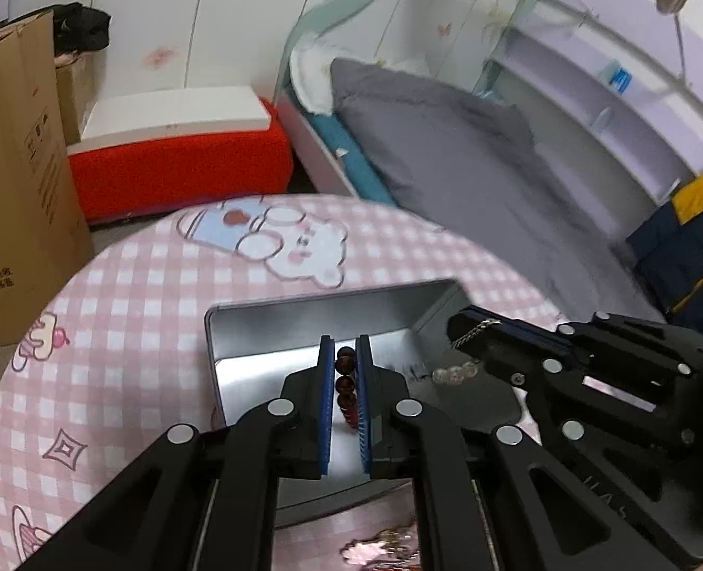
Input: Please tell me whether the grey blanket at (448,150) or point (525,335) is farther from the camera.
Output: The grey blanket at (448,150)
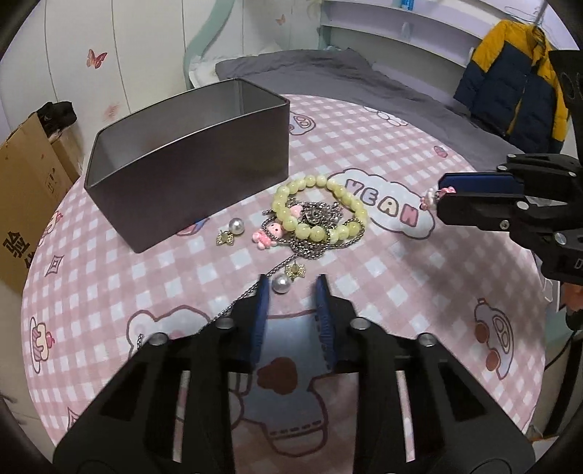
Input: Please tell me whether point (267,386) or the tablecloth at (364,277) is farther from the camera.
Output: The tablecloth at (364,277)
